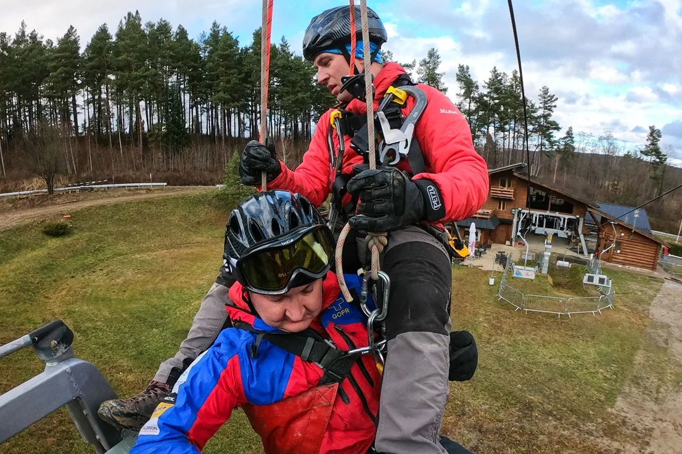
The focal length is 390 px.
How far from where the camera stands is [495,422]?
9509 millimetres

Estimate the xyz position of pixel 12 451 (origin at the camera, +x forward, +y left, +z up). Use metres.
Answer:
(7.82, 6.47, -4.43)

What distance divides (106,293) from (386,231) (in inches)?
664

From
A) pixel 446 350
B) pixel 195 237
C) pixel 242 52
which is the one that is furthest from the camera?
pixel 242 52

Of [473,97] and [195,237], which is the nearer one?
[195,237]

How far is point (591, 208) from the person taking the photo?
2425 centimetres

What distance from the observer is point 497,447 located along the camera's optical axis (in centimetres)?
881

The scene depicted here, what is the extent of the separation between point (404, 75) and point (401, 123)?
493 millimetres

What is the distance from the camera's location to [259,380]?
1.88 meters

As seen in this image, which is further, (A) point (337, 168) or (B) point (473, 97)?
(B) point (473, 97)

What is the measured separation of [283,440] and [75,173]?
4236 cm

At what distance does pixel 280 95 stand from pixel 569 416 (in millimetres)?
33530

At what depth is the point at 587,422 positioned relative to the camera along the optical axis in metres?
9.75

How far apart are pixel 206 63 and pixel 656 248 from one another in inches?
1633

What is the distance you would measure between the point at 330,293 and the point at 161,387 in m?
1.28

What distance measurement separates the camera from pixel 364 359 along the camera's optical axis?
6.77ft

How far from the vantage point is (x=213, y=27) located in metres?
44.9

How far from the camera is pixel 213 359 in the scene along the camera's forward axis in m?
1.84

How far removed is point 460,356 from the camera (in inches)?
86.5

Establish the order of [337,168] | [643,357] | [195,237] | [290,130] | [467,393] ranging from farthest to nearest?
[290,130] > [195,237] > [643,357] > [467,393] > [337,168]

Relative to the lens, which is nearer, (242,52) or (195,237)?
(195,237)

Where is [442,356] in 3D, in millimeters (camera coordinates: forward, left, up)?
(1773, -455, -578)

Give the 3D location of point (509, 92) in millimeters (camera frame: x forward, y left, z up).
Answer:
(38104, -16392, 13098)
